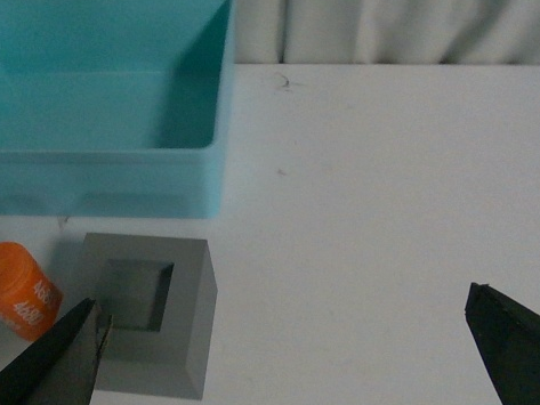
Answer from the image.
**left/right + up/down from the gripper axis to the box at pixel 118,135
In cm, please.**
left by 12.7 centimeters, down by 11.2 centimeters

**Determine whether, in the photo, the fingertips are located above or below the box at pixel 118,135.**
below

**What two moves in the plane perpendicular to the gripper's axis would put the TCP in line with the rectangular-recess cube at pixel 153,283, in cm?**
left by 5.7 centimeters, down by 12.5 centimeters

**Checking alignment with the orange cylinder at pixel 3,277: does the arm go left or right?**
left

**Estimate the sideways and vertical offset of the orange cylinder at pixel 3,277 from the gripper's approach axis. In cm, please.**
left by 15.7 centimeters, down by 12.4 centimeters

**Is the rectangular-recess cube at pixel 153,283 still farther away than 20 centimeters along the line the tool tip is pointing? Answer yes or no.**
no

